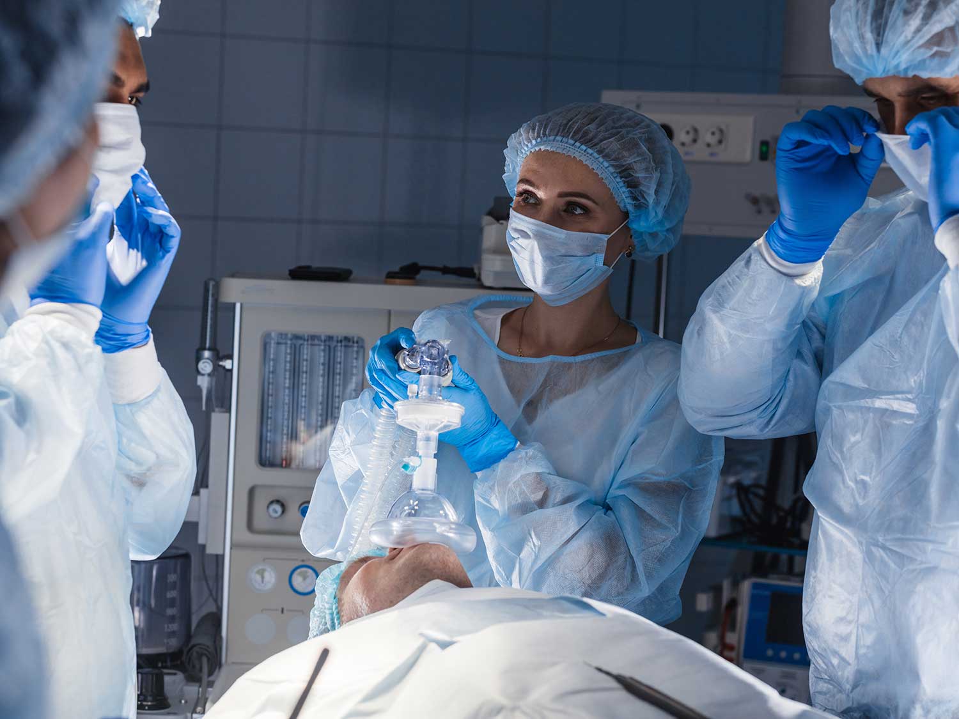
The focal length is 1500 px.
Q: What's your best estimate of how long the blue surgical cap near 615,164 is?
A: The estimate for the length of the blue surgical cap near 615,164 is 0.9 feet.
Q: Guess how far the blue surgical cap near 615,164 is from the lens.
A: The depth of the blue surgical cap near 615,164 is 7.2 feet.
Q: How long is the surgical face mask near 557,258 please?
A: The real-world length of the surgical face mask near 557,258 comes to approximately 0.5 feet.
